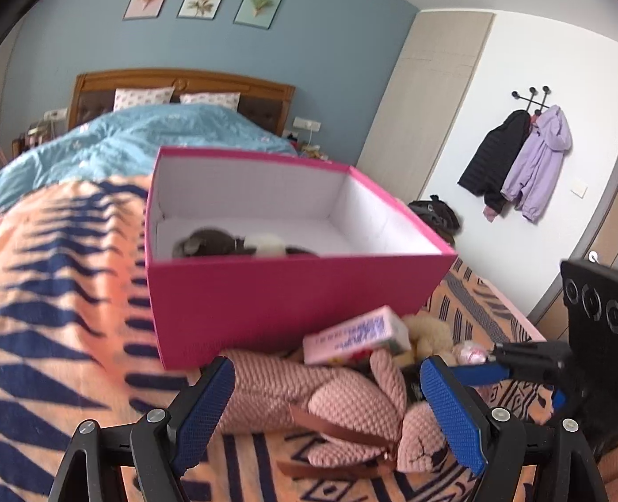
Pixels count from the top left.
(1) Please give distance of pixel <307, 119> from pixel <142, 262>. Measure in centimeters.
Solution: My estimate is 225.4cm.
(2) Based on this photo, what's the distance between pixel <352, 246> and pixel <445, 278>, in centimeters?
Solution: Roughly 18.4cm in a straight line.
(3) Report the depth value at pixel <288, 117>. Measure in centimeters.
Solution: It's about 211.6cm away.
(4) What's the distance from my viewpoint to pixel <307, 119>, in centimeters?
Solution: It's 218.9cm away.
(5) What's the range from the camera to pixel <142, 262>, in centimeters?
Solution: The depth is 26.3cm.
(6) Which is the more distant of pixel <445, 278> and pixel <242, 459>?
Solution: It would be pixel <445, 278>.
